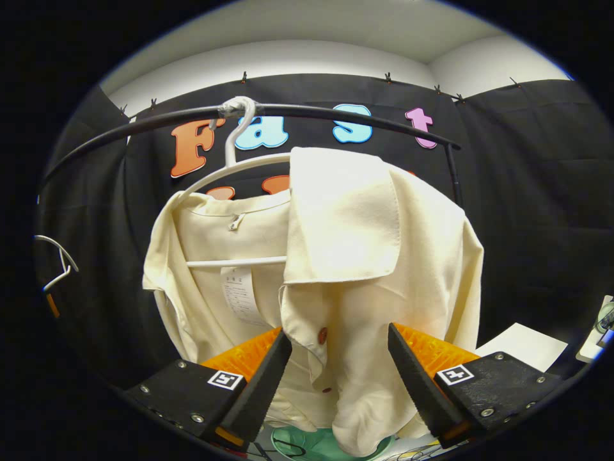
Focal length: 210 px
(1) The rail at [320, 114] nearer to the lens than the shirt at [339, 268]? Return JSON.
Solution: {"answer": false}
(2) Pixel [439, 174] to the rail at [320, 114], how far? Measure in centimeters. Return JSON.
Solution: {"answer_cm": 103.8}
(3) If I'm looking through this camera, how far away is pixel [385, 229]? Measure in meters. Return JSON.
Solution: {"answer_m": 0.111}
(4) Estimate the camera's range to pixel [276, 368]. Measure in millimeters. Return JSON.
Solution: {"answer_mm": 97}
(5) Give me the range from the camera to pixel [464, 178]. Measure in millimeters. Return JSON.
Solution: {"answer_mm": 956}
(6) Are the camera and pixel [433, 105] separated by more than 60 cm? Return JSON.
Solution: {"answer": true}
